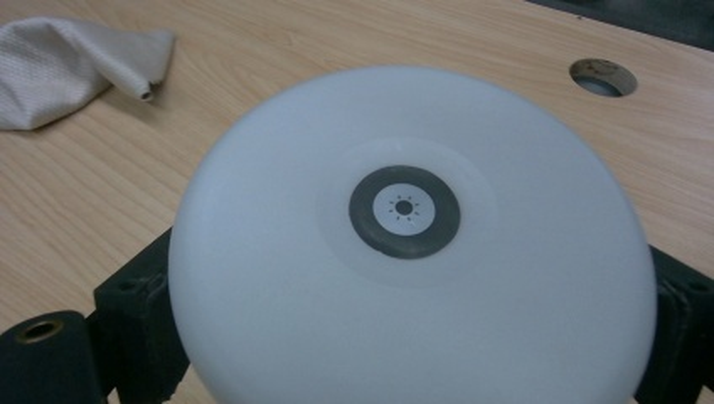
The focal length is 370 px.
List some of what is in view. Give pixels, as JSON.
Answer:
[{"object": "small dark ring button", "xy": [403, 211]}]

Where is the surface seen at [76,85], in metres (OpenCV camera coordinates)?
(-0.206, -0.087, 0.267)

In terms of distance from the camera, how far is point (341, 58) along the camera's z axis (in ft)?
0.98

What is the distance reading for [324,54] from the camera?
0.30 meters

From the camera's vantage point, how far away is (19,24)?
0.25m

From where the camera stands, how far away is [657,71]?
284mm

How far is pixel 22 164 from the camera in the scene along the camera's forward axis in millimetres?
237

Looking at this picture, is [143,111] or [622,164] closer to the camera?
[622,164]

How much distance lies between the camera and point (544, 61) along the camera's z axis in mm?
295

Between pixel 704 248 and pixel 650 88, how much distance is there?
0.14 metres

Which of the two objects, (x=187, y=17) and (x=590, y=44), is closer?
(x=590, y=44)

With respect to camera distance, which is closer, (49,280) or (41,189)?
(49,280)

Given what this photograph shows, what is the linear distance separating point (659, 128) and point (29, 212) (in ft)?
1.33

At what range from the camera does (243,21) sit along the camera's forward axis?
336mm

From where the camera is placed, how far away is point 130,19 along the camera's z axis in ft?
1.12

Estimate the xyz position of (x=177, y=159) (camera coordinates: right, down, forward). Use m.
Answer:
(-0.116, -0.029, 0.238)

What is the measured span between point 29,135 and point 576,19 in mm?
452

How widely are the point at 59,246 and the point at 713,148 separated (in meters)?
0.40
